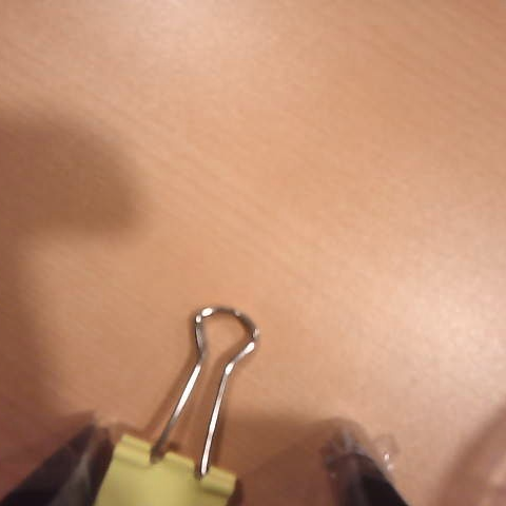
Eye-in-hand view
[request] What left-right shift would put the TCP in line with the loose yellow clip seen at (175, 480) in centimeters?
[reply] left: 0.8
